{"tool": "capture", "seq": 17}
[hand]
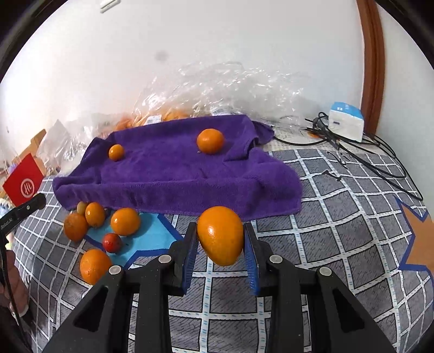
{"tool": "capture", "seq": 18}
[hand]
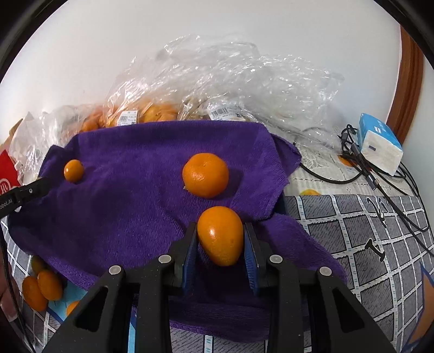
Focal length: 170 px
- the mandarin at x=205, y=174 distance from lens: 13.8 cm
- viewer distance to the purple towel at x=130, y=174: 18.3 cm
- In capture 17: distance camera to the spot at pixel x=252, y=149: 20.9 cm
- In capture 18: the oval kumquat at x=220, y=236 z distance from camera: 9.8 cm
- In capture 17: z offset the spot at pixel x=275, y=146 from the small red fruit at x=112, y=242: 14.1 cm
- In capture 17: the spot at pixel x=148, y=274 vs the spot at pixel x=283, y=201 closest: the spot at pixel x=148, y=274
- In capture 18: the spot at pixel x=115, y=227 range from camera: 13.4 cm
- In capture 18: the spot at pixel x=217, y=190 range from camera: 14.4 cm
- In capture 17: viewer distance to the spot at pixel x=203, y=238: 10.0 cm
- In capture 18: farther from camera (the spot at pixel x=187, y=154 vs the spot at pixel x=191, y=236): the spot at pixel x=187, y=154
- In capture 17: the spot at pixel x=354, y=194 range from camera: 15.1 cm
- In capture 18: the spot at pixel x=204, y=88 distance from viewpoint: 24.7 cm
